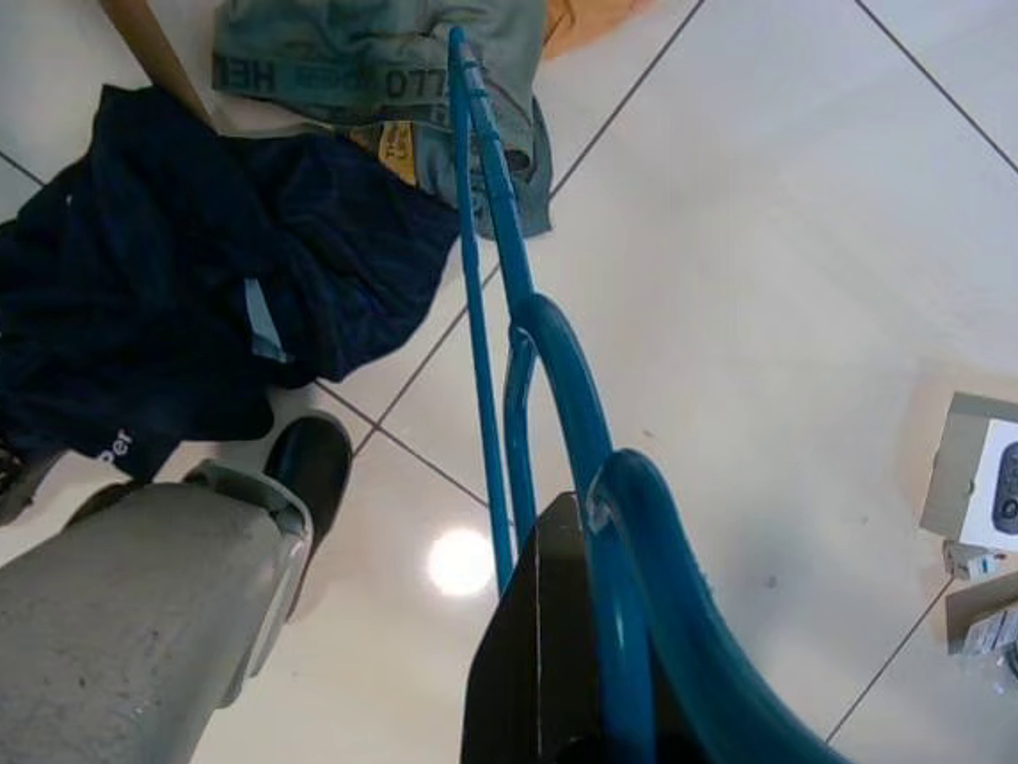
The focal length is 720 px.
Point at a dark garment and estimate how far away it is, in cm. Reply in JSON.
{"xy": [190, 270], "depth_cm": 52.9}
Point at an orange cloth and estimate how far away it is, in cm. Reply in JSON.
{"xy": [572, 34], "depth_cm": 61.2}
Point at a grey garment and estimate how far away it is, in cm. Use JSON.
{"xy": [347, 63], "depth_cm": 56.0}
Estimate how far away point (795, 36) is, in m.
0.649
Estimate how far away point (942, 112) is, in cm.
68.3
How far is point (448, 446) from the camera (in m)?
0.656
